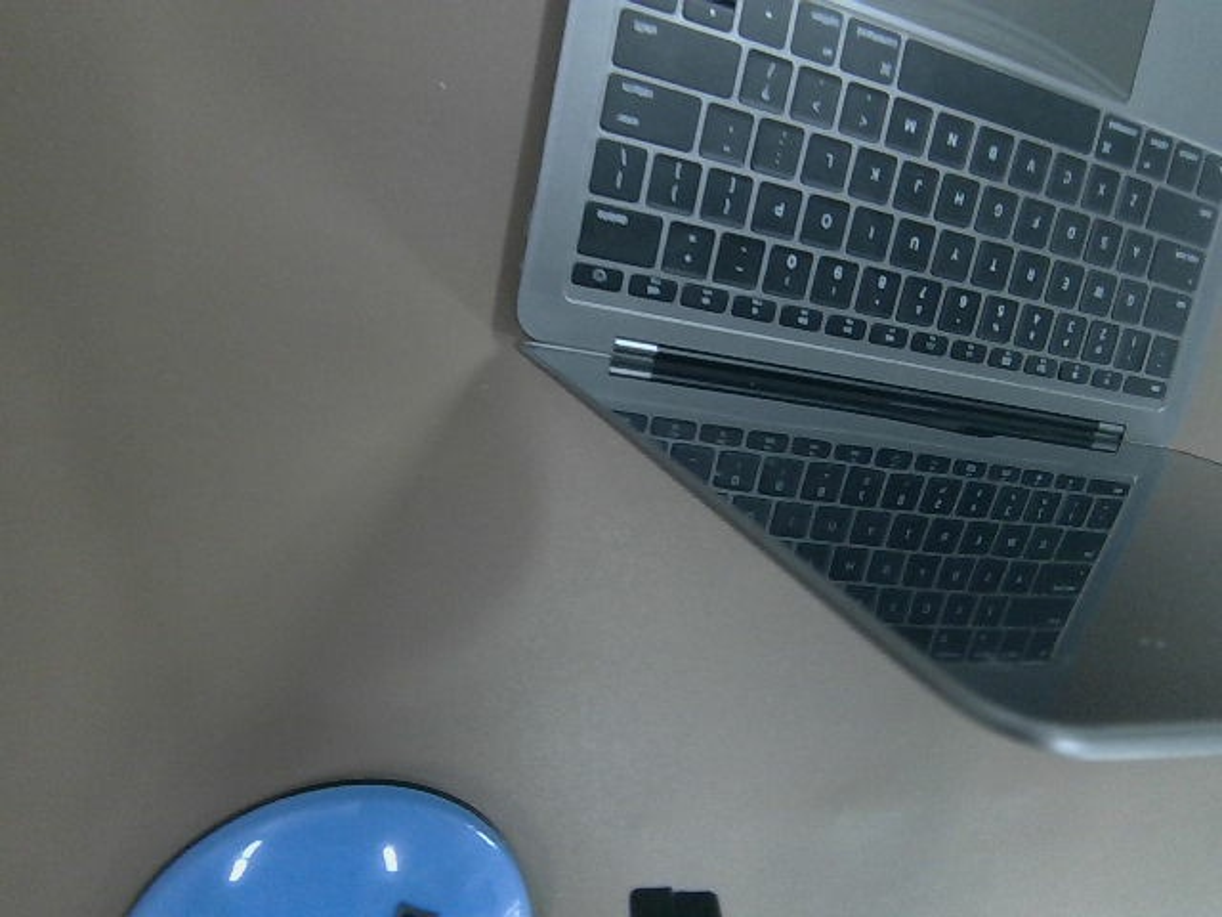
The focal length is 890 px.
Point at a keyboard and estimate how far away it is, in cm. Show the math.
Location: (812, 172)
Edge pixels: (870, 351), (931, 44)
Size in the image = √((931 − 870)² + (351 − 44)²) = 313 px
Real size ≈ 10.3 cm
Distance from the camera = focal length × real size / size in the image = 890 × 10.3 / 313 = 29.3 cm
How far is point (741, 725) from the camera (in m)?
0.35
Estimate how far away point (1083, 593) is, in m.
0.14
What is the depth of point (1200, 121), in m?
0.35
